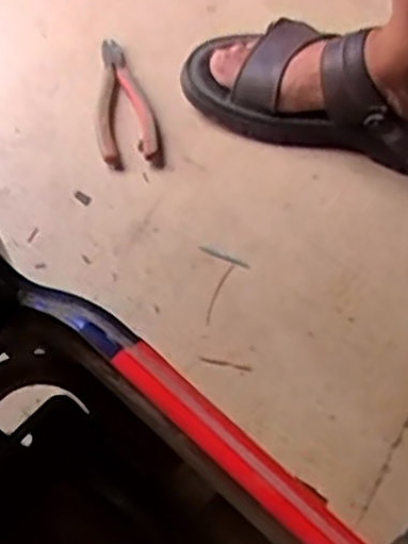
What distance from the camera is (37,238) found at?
2.192ft

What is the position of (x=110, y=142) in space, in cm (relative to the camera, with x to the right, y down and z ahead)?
(-8.7, -12.0, 70.7)

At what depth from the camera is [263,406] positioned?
2.037ft

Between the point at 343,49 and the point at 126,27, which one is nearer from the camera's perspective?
the point at 343,49

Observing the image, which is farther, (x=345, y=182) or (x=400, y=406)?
(x=345, y=182)

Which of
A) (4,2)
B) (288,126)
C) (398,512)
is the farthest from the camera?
(4,2)

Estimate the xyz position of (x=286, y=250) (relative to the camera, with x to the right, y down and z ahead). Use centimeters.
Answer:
(7.3, -1.9, 69.2)

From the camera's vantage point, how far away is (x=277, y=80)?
2.310ft

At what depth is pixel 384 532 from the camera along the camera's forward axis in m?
0.587

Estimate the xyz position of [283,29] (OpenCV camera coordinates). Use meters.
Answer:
(0.075, -0.230, 0.733)

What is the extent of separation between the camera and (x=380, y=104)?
679 mm

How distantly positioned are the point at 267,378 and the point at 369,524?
0.435 ft

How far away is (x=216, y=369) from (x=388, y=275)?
17.7 centimetres

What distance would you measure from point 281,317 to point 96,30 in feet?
1.200

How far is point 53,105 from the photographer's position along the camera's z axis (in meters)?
0.741

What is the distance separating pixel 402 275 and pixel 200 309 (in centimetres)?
18.2

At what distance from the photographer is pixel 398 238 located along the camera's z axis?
2.322 feet

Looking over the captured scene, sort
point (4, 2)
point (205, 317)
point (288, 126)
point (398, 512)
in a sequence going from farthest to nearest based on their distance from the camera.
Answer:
point (4, 2), point (288, 126), point (205, 317), point (398, 512)

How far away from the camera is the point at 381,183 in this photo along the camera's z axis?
0.733 metres

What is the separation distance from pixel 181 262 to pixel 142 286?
0.043 meters

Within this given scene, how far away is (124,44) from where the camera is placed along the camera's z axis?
0.778m

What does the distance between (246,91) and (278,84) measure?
0.031m
